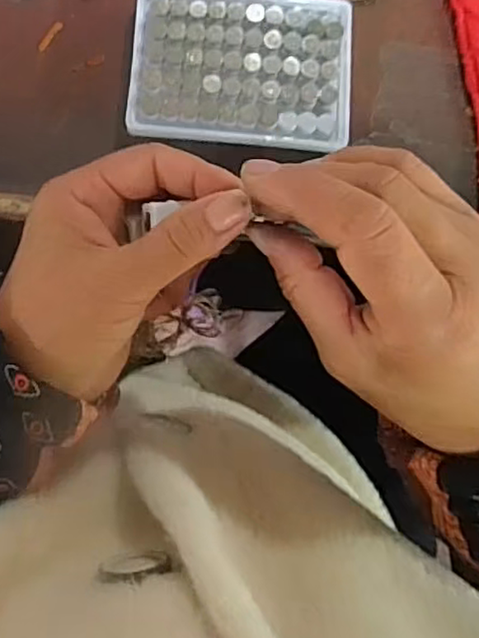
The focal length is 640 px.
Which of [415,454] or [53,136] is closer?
[415,454]

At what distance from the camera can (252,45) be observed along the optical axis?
0.36m

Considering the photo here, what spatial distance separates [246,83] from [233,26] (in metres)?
0.04

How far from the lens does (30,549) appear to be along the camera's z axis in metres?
0.26

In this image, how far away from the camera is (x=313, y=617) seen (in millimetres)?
234

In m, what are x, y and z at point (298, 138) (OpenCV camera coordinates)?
(0.034, -0.108, 0.370)

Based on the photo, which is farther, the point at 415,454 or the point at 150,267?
the point at 415,454

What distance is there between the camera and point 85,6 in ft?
1.18

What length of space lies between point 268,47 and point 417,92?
3.99 inches

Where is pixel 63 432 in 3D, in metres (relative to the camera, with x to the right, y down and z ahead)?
(-0.066, 0.040, 0.244)

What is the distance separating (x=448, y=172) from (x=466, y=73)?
66mm

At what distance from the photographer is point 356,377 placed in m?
0.24

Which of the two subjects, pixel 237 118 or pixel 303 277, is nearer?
pixel 303 277

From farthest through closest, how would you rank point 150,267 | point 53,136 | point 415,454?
point 53,136 > point 415,454 > point 150,267

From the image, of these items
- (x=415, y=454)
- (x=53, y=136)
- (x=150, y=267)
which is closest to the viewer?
(x=150, y=267)

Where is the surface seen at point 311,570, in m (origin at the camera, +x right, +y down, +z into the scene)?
(0.023, 0.084, 0.252)

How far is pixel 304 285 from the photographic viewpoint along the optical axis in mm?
244

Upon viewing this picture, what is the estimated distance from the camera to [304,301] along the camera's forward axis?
0.25 meters

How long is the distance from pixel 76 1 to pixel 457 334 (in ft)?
0.99

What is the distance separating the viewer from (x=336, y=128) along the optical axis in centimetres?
37.3

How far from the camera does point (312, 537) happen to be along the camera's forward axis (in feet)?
0.88

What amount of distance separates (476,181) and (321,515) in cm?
22.8

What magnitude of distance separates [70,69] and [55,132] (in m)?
0.04
